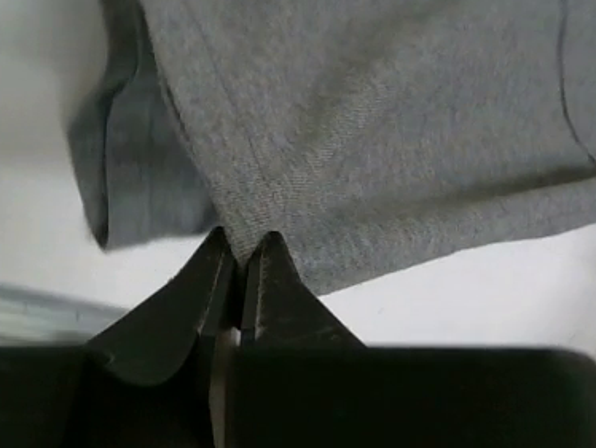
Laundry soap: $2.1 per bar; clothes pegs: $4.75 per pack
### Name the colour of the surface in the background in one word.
White

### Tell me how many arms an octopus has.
An octopus has eight arms.

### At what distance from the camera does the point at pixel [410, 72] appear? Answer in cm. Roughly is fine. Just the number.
29

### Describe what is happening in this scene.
A dark two-fingered gripper is pinching the edge of a piece of grey fabric. The fabric has visible seams and folds and lies over a plain white surface.

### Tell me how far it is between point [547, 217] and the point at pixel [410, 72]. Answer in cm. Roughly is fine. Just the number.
13

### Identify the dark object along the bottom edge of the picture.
It is a gripper with two fingers.

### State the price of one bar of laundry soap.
$2.1 per bar

